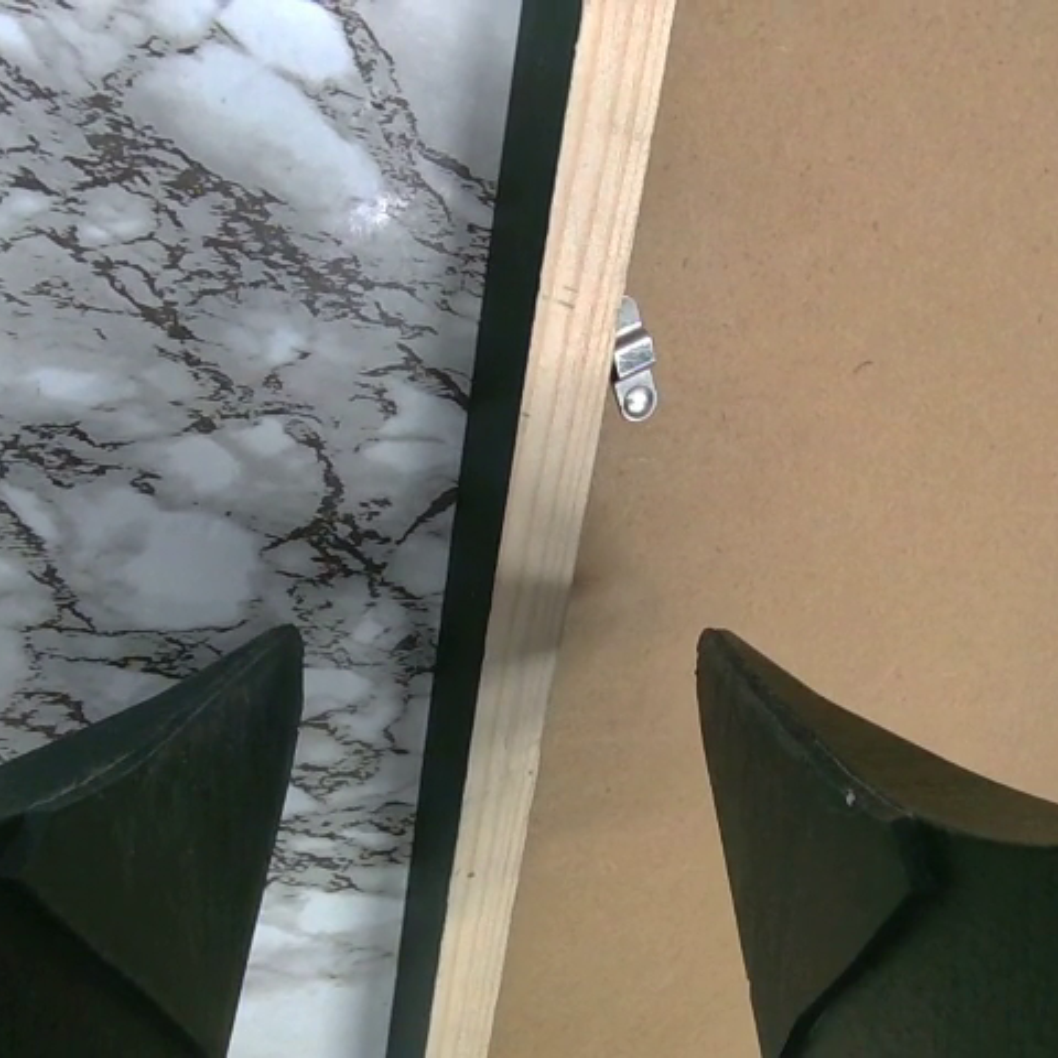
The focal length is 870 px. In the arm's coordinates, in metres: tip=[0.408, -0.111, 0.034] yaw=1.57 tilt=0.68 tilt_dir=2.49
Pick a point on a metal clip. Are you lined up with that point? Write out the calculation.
Metal clip: pixel (633, 353)
Going straight down, the gripper lands at: (497, 649)
Offset right in the picture ≈ 0.029 m
Offset up in the picture ≈ 0.047 m
Picture right, in the arm's axes = (cos(yaw), sin(yaw)) = (cos(1.57), sin(1.57)) = (0.001, 1.000)
Picture up, in the arm's axes = (-sin(yaw), cos(yaw)) = (-1.000, 0.001)
Move = offset right × picture right + offset up × picture up = 0.029 × (0.001, 1.000) + 0.047 × (-1.000, 0.001) = (-0.047, 0.029) m
Goal = tip + move = (0.408, -0.111) + (-0.047, 0.029) = (0.361, -0.082) m
Distance to move = √((-0.047)² + 0.029²) = 0.055 m
Lined up (within 0.02 m)? 0.055 ≥ 0.02, so no
